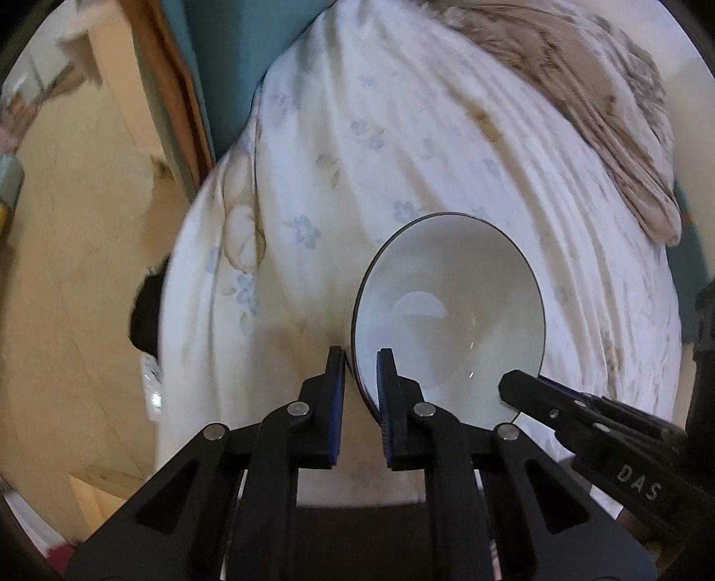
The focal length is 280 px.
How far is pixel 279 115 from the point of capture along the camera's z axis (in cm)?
17.5

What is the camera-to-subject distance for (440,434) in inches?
2.56

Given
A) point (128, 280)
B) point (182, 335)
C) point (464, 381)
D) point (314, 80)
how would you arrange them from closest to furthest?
point (182, 335)
point (464, 381)
point (314, 80)
point (128, 280)

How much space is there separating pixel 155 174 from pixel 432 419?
0.867 meters

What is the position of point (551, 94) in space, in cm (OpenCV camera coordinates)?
(48.7, -48.8, 43.9)

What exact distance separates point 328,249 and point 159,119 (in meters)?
0.158

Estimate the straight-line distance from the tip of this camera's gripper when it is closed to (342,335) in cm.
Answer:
3.6

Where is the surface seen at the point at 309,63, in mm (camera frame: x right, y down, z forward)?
(-48, -216, 199)

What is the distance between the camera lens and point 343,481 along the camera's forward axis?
0.148 m

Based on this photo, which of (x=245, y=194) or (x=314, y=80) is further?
(x=314, y=80)

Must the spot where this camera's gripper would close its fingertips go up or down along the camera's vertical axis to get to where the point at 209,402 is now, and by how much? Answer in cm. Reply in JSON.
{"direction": "down", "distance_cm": 3.2}

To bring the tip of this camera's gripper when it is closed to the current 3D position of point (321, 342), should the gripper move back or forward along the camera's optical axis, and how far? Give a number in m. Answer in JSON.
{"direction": "forward", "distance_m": 0.031}

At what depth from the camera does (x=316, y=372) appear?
0.518 ft

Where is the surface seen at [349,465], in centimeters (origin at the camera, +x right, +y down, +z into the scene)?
(-0.6, 11.6, 15.2)

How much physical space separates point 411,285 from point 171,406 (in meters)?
0.160

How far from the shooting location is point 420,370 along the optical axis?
158 millimetres

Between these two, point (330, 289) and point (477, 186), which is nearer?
point (330, 289)

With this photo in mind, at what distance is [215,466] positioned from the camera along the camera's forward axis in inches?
1.98

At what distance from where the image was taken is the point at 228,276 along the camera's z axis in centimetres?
15.0

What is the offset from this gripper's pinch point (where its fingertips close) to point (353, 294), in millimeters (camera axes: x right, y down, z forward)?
(-4, -30, 44)

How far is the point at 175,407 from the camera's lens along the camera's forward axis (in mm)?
124

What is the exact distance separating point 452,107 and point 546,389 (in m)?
0.304

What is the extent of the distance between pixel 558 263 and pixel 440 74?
0.290m

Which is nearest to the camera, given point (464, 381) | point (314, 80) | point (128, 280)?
point (464, 381)

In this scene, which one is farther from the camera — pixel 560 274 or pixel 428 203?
pixel 560 274

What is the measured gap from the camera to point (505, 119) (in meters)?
0.310

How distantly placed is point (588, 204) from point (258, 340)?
508 millimetres
